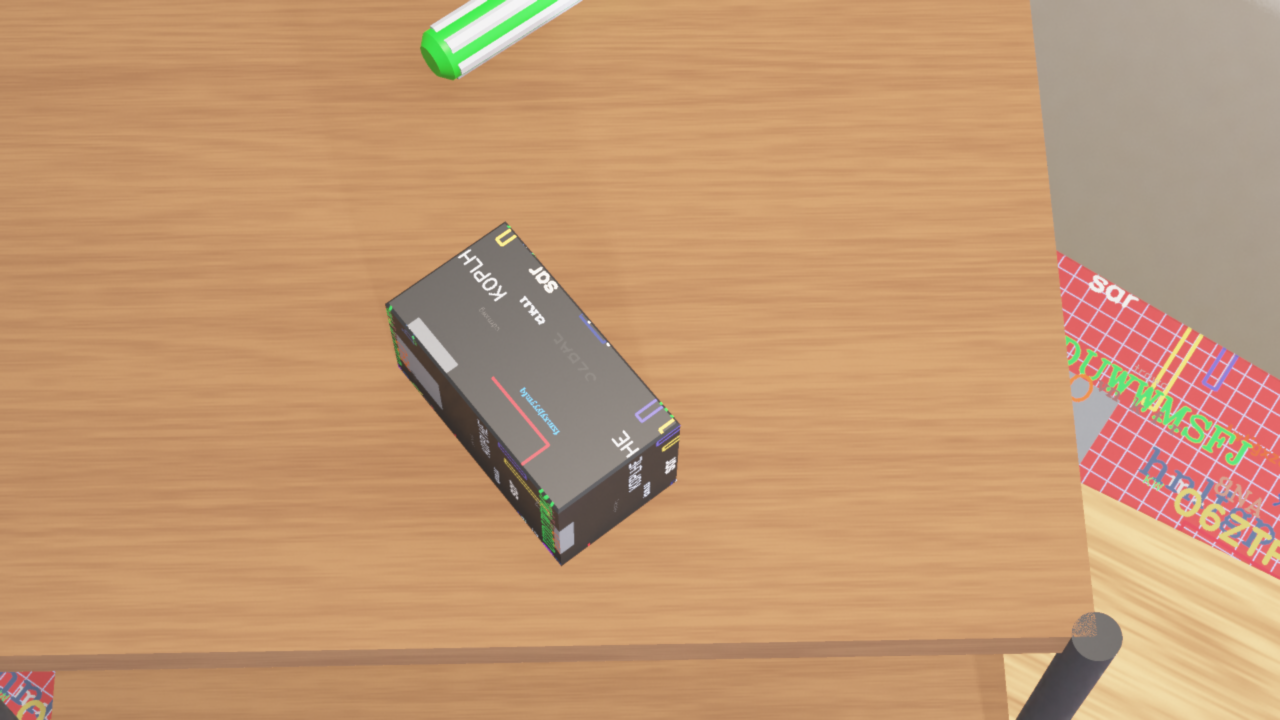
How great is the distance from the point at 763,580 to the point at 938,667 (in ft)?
0.52

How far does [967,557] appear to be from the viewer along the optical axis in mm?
631

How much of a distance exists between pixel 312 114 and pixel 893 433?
0.646ft

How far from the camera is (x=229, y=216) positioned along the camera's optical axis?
67.1 cm

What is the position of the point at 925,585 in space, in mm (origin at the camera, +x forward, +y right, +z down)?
(628, 78, 62)

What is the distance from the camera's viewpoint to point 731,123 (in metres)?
0.69

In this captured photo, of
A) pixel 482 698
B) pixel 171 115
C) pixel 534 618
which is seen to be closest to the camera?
pixel 534 618

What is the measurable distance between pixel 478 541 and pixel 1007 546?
0.14 m

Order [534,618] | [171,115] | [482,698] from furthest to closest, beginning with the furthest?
[482,698], [171,115], [534,618]

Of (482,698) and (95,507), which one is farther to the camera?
(482,698)

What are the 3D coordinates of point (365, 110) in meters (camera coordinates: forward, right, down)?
(0.686, -0.082, -0.074)

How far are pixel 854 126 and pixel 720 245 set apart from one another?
2.24 inches

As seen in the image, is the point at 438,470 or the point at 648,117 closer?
the point at 438,470

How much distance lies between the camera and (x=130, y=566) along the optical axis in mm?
627

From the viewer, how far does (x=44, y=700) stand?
91.9 centimetres

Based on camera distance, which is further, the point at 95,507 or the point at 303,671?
the point at 303,671

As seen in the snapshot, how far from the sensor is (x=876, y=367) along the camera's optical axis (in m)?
0.65

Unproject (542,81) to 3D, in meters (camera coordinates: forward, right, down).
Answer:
(0.691, -0.029, -0.084)

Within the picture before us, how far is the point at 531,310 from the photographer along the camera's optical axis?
612 millimetres

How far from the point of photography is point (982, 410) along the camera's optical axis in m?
0.65

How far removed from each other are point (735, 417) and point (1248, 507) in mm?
388

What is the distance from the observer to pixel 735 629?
62.2 cm

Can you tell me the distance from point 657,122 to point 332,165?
3.82 inches
